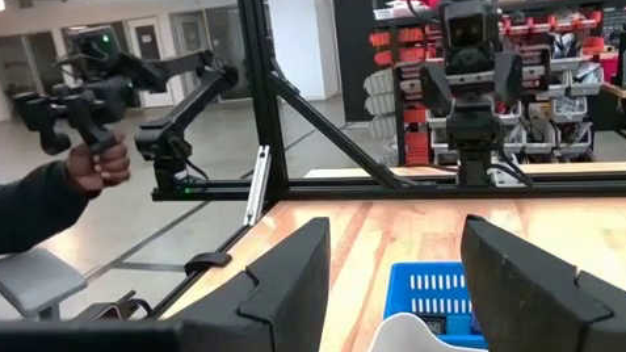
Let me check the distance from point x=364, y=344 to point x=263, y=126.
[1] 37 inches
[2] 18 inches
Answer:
2
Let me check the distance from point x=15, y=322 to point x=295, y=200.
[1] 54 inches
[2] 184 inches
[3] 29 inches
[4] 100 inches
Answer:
3
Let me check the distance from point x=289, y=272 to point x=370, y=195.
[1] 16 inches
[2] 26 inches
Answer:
2
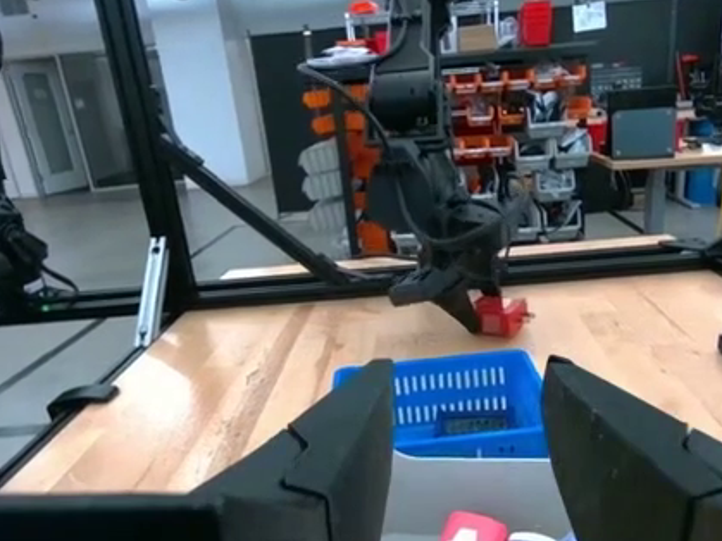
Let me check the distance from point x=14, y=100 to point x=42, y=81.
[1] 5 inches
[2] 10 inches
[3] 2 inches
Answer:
2
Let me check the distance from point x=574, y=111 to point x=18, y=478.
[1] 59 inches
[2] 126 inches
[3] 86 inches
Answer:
3
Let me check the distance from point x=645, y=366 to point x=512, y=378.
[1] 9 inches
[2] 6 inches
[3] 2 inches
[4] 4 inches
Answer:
2
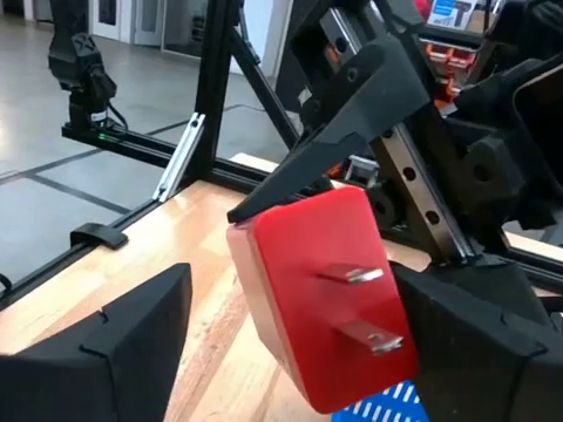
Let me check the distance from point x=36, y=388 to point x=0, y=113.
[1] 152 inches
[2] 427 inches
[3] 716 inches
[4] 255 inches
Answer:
1
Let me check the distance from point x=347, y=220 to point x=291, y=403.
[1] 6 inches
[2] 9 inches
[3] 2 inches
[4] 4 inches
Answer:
2
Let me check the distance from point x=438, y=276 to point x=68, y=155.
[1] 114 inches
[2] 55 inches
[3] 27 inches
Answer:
1
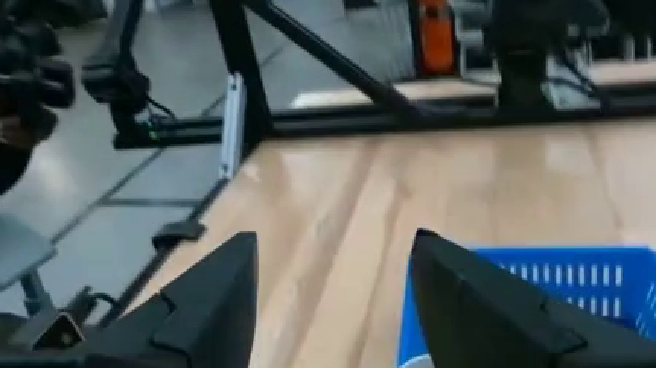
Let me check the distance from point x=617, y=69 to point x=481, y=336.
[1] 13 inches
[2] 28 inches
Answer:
2
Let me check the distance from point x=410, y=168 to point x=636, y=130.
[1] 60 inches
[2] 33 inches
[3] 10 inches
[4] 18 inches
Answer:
3
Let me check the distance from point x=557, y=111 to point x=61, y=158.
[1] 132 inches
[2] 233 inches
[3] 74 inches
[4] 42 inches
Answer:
1
